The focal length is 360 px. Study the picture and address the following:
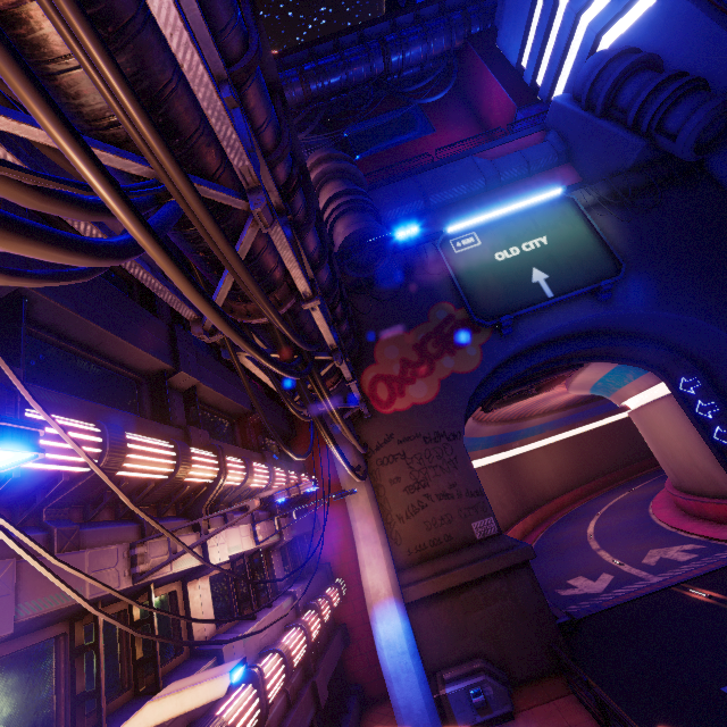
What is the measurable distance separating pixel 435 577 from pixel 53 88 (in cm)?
1603

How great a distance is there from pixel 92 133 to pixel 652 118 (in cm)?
2373

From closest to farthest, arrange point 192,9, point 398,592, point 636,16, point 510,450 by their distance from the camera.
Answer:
1. point 192,9
2. point 398,592
3. point 636,16
4. point 510,450

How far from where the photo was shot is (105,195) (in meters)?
2.09

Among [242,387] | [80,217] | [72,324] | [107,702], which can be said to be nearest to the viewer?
[80,217]

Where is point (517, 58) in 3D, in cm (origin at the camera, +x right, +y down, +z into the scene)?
(1293, -2562, 3053)

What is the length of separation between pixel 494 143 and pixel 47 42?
89.6ft

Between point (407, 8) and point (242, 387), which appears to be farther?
point (407, 8)

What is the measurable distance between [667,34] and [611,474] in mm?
48802

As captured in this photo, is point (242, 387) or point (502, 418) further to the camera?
point (502, 418)

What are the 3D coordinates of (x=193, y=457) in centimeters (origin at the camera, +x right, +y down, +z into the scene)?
(-362, 200, 776)

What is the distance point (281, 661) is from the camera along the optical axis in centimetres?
845

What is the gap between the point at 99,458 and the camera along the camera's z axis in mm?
5371

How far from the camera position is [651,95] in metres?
17.6

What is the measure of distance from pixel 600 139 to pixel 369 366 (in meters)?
18.4

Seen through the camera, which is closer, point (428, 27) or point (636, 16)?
point (636, 16)

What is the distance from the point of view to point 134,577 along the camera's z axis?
19.1 ft

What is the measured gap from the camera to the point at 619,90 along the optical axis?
1906 centimetres

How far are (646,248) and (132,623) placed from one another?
24.1 meters

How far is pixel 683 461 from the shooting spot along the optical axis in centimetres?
2356

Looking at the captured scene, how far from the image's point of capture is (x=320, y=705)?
10.7 meters

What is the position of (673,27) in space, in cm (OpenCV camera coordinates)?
(1723, -1869, 2023)

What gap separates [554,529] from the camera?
3562 cm
